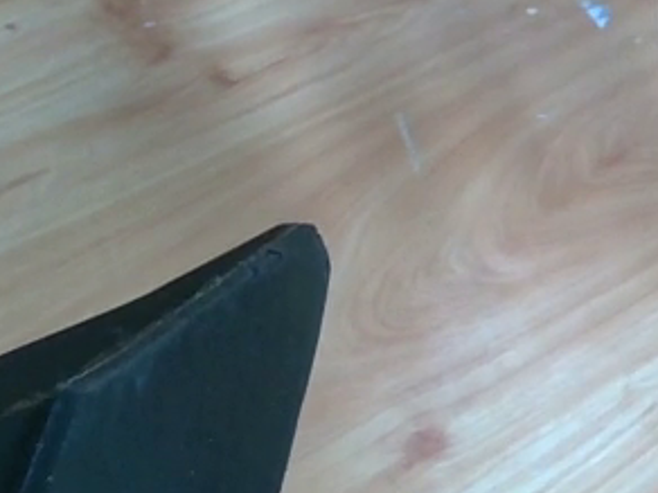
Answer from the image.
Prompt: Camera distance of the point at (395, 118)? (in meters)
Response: Roughly 0.341 m.

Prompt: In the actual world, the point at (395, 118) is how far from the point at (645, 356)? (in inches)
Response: The distance is about 5.3 in.

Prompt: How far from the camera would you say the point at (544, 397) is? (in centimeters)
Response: That's 35.7 cm.

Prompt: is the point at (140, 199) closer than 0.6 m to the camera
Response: Yes.

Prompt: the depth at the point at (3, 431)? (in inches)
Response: About 3.4 in.

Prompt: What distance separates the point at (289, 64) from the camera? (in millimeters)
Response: Its depth is about 332 mm.

